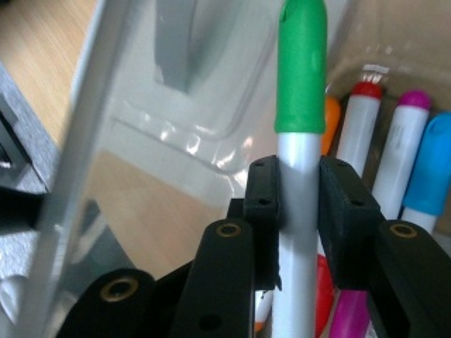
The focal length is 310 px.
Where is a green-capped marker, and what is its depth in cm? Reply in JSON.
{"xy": [300, 85], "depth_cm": 9.6}
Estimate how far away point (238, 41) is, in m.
0.18
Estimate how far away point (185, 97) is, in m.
0.20
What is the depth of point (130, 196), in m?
0.22
